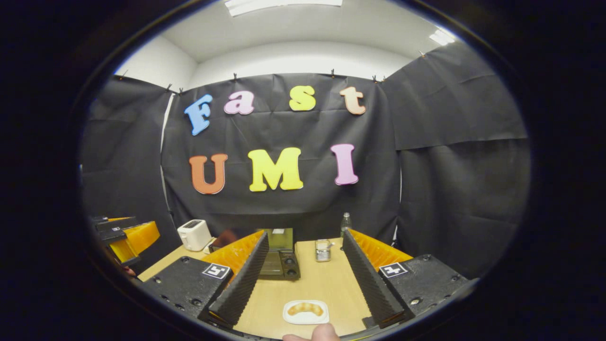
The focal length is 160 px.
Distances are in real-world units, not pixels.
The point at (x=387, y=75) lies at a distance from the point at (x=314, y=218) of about 175 centimeters.
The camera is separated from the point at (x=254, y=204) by 95 centimeters.
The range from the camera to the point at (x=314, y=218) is 97 centimeters.
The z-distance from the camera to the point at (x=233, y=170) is 93 centimeters.
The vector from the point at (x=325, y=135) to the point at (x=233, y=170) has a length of 68 centimeters.
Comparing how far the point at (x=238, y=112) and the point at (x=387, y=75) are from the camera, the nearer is the point at (x=238, y=112).
